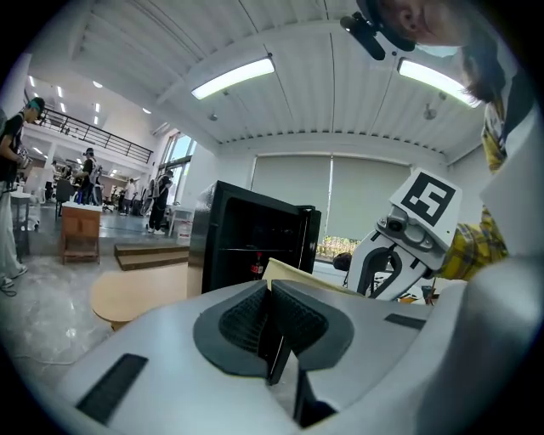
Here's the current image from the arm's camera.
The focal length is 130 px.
Of the spot at pixel (343, 232) and the spot at pixel (162, 285), the more remote from the camera is the spot at pixel (343, 232).
Of the spot at pixel (202, 183) and the spot at pixel (337, 185), the shallower in depth is the spot at pixel (337, 185).
Measured from the camera, the spot at pixel (181, 237) is 2.60 metres away.
The spot at pixel (216, 167) appears at a camera distance of 2.96 metres.
The z-distance from the camera to the spot at pixel (340, 279) is 1.79 metres.
